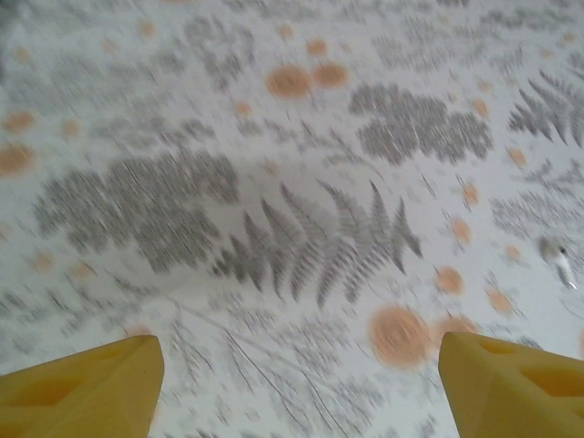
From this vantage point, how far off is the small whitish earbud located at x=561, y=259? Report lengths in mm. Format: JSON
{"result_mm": 268}
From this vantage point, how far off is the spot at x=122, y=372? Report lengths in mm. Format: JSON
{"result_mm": 76}
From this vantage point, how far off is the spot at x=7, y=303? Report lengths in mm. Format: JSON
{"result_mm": 241}
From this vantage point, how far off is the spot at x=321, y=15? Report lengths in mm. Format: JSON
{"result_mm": 373}
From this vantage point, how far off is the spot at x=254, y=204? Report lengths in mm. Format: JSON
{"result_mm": 278}
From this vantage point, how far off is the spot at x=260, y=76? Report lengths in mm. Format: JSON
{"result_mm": 335}
